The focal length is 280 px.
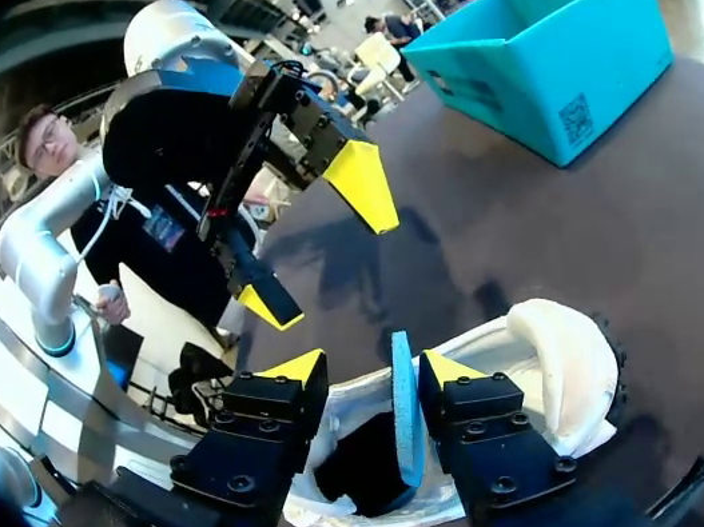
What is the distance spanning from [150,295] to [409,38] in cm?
425.9

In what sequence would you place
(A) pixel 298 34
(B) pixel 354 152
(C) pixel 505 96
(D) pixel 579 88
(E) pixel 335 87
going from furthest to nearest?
(A) pixel 298 34 > (E) pixel 335 87 > (C) pixel 505 96 > (D) pixel 579 88 > (B) pixel 354 152

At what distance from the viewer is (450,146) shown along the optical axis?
0.386 meters

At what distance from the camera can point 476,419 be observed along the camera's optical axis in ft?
0.224

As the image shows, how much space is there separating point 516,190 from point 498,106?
3.97 inches

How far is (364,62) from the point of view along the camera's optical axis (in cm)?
231.3

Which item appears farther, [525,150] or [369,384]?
[525,150]

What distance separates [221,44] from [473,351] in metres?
0.274

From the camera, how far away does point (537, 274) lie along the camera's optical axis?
192 mm

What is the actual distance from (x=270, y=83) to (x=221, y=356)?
128.02 inches

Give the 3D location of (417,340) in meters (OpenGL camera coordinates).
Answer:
(0.061, -0.074, -0.254)

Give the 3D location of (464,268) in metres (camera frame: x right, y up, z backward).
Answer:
(0.108, -0.006, -0.257)

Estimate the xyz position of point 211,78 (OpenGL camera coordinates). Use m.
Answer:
(-0.089, 0.112, -0.130)

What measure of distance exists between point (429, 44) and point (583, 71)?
36.5cm

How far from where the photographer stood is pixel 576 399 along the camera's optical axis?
6.1 cm

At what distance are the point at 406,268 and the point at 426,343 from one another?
10.1 centimetres

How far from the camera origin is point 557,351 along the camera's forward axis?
0.220 ft

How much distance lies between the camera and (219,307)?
0.789 metres

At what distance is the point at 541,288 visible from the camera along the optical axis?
0.605 ft

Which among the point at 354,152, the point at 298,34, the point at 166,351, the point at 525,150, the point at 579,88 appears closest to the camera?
the point at 354,152

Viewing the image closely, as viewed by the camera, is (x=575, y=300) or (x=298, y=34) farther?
(x=298, y=34)

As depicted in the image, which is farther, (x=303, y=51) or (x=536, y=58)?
(x=303, y=51)

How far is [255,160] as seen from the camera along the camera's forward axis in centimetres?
16.3
